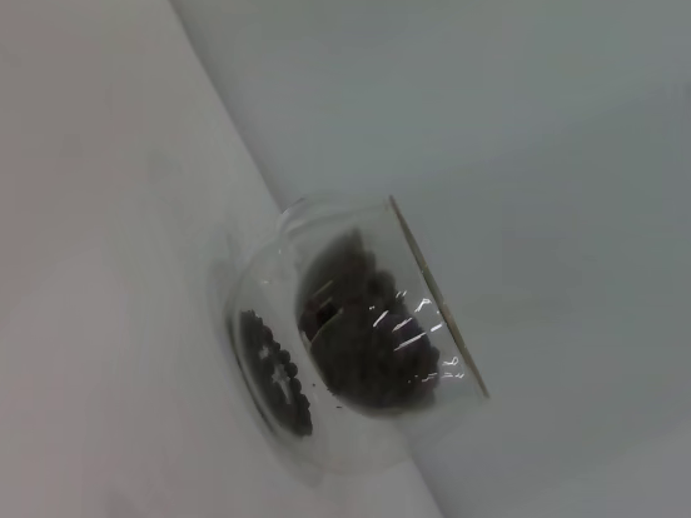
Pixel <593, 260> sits 0.582 metres from the camera.
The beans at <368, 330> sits 0.271 metres from the camera.
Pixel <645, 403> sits 0.610 metres from the camera.
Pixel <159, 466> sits 0.183 metres from the camera.
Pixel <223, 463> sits 0.224 metres from the camera.
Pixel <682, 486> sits 0.626 metres from the camera.
